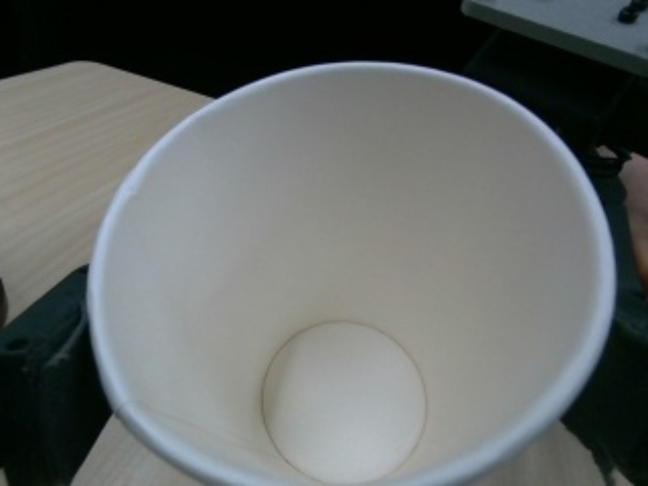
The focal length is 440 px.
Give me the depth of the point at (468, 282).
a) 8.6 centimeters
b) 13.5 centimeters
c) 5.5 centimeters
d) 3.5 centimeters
a) 8.6 centimeters
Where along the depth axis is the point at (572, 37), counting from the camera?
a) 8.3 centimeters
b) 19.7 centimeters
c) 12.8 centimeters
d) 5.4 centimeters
c) 12.8 centimeters
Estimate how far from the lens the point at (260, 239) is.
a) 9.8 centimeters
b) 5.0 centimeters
a) 9.8 centimeters
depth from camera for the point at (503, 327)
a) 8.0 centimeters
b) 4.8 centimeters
a) 8.0 centimeters
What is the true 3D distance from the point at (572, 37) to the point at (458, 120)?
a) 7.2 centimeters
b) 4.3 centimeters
a) 7.2 centimeters
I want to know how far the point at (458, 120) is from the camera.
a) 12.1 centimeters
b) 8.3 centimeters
b) 8.3 centimeters
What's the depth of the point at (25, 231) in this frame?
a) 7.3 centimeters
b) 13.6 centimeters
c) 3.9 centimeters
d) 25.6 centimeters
d) 25.6 centimeters
